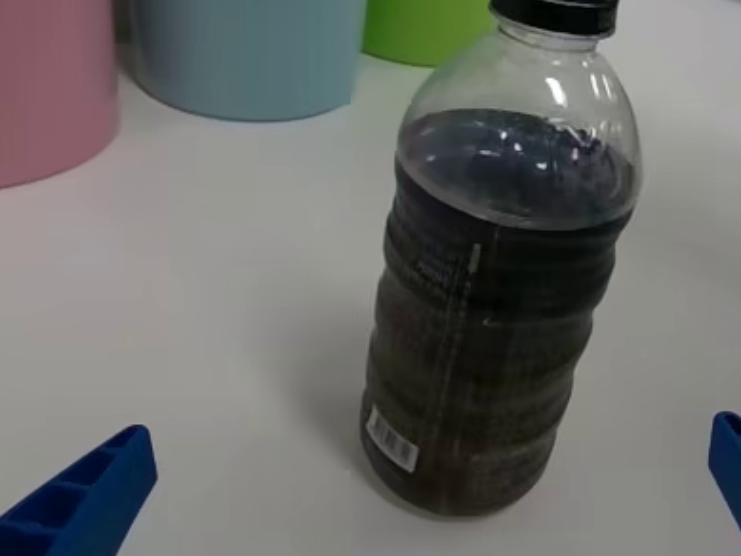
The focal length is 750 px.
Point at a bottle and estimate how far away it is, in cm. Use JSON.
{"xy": [517, 181], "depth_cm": 18.4}
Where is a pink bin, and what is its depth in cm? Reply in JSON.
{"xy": [50, 56], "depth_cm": 36.1}
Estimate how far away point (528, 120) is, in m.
0.185
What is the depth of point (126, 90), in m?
0.481
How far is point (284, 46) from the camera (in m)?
0.451
